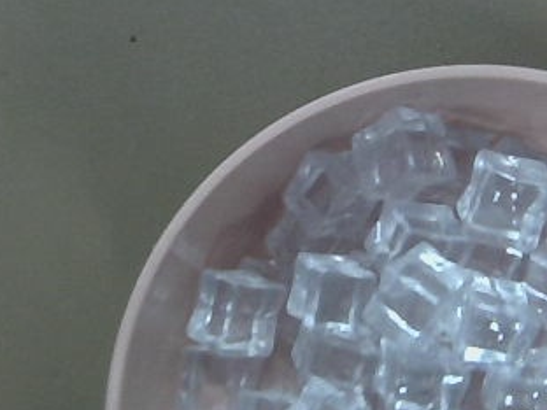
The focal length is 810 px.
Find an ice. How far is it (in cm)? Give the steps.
Location: (239, 303)
Opposite edges: (225, 353), (246, 271)
Span in pixels = sqrt((246 - 225)^2 + (353 - 271)^2) = 85 px
Actual span: about 2.7 cm
Depth = focal length * actual span / span in pixels = 810 * 2.7 / 85 = 25.7 cm
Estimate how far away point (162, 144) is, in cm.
32.1
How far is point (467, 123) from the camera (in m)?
0.249
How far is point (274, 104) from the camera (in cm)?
31.8
